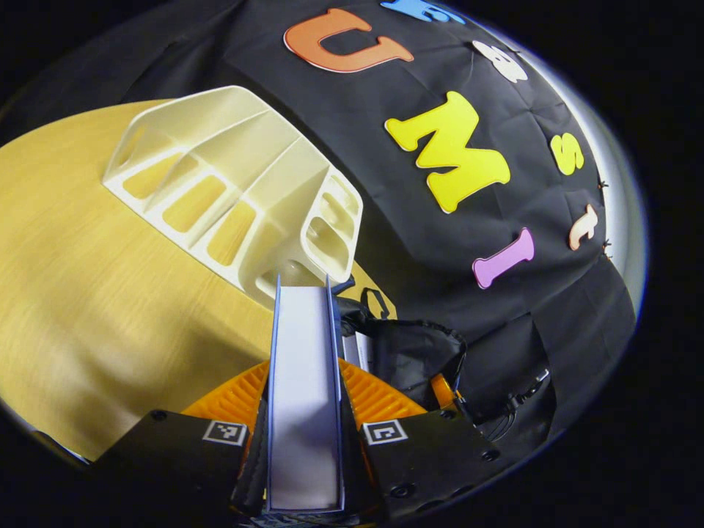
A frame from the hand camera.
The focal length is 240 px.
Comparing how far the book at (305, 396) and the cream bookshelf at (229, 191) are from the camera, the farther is the cream bookshelf.
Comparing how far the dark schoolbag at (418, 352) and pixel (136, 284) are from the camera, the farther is the dark schoolbag at (418, 352).
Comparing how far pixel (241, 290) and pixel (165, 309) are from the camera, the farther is pixel (241, 290).
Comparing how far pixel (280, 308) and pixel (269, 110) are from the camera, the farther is pixel (269, 110).
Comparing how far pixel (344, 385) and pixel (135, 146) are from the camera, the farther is pixel (135, 146).
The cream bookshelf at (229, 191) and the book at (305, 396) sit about forty centimetres from each other.
